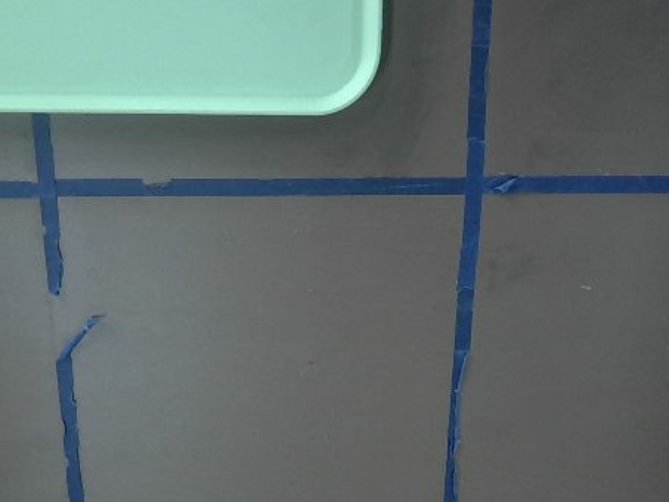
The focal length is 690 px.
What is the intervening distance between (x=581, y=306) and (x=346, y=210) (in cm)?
15.5

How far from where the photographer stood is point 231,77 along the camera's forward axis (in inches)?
14.82

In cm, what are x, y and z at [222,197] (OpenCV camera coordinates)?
(-6.5, -3.1, 39.3)

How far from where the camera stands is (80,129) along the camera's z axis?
1.246ft

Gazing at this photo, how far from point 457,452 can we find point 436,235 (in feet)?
0.473

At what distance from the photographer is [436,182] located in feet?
1.308

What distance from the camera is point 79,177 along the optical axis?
1.266 ft

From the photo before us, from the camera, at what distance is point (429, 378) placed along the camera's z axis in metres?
0.427

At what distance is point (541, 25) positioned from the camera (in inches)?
15.06

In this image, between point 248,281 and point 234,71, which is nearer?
point 234,71

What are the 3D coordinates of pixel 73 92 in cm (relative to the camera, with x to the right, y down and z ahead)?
(-14.3, -8.7, 37.3)

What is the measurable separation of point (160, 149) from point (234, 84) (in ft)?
0.182

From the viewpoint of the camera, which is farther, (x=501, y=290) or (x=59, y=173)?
(x=501, y=290)

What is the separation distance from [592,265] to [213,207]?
0.746ft

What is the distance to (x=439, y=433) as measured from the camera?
0.436 metres

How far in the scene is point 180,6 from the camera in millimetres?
367

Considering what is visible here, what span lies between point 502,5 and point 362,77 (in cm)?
8.6

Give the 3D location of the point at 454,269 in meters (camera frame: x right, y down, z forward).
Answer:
(0.071, 0.011, 0.411)

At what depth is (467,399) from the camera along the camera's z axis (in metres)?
0.431

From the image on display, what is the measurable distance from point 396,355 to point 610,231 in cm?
14.6
